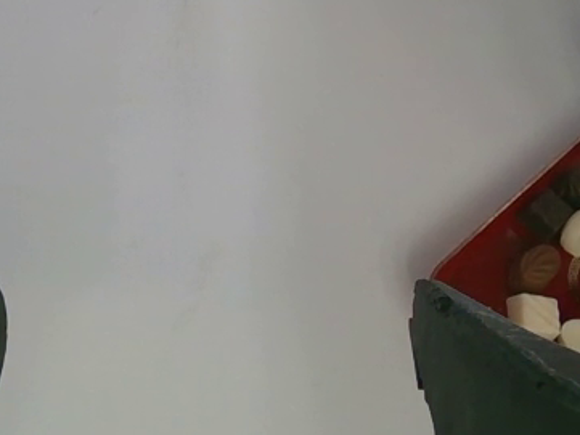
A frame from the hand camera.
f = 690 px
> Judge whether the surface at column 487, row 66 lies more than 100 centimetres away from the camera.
No
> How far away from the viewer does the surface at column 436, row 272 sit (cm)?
It's roughly 43.3 centimetres from the lens.
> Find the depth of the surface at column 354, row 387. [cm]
Looks like 39.8 centimetres.
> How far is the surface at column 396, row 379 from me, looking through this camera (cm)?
Approximately 40.7 centimetres.
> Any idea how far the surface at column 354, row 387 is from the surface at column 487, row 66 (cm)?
Looks like 26.1 centimetres.
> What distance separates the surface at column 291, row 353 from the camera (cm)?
Maybe 39.7 centimetres.
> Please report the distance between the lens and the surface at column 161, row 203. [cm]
Estimated at 41.6 centimetres.
